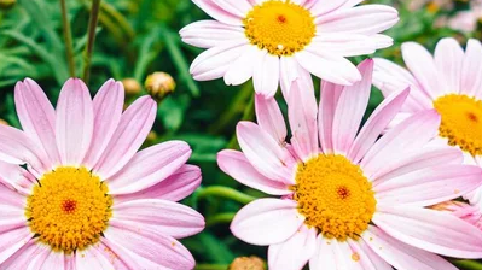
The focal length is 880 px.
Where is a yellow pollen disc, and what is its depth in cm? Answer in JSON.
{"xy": [335, 197], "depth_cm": 18.1}
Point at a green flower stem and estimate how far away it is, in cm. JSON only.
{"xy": [93, 24], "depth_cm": 19.4}
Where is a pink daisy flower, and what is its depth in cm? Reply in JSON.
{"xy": [354, 203], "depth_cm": 18.1}
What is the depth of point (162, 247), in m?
0.175
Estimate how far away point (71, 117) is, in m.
0.186
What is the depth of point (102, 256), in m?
0.180
